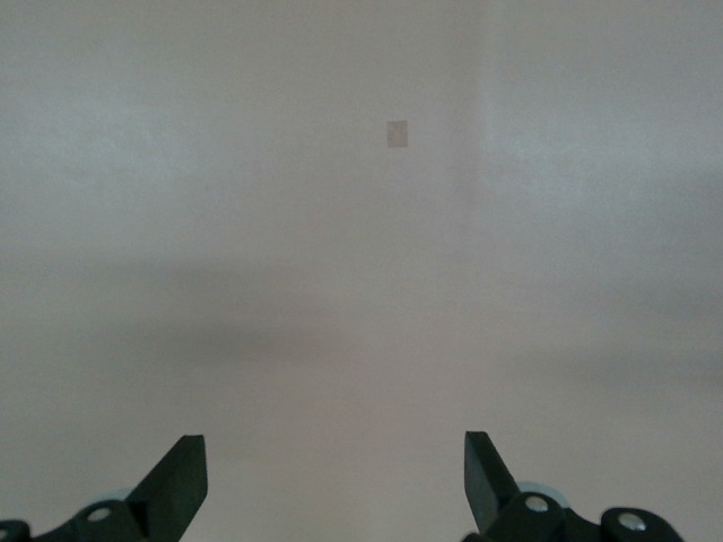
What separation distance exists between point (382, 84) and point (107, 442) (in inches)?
22.61

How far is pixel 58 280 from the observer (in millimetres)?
545

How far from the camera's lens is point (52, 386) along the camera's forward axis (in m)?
0.57

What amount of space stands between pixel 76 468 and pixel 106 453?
1.90 inches

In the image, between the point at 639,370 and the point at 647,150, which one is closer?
the point at 647,150

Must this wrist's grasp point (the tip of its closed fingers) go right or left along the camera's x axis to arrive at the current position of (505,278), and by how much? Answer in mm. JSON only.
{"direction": "right", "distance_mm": 181}

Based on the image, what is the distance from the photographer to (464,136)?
0.51 m

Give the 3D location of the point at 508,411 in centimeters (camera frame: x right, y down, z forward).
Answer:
(18.3, 17.3, 55.5)

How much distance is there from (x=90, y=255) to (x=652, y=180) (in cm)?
68.5

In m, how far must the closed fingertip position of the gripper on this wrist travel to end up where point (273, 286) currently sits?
0.39

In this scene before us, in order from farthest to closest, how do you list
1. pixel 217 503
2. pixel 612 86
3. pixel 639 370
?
pixel 217 503 > pixel 639 370 > pixel 612 86

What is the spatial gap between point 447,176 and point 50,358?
554mm

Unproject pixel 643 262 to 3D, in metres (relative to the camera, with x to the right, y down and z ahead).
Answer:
(0.336, -0.016, 0.525)

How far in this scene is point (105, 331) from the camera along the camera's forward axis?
0.55 metres

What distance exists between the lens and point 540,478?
0.57m

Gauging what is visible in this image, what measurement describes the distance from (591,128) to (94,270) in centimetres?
62.4

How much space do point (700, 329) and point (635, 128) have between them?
0.26 m

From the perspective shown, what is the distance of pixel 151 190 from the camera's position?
0.53 m

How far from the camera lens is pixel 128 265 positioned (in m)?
0.54

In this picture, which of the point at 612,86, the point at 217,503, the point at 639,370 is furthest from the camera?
the point at 217,503

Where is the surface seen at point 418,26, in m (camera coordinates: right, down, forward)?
(0.061, -0.283, 0.494)

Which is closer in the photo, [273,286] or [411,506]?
[273,286]

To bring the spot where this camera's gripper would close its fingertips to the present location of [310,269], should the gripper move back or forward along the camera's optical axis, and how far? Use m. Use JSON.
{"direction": "forward", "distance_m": 0.372}

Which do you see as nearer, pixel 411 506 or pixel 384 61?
pixel 384 61

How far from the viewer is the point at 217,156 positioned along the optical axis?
519 millimetres

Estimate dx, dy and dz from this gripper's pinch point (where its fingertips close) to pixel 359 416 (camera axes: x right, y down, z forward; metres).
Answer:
(0.004, 0.118, 0.397)

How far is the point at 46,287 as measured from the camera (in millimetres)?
547
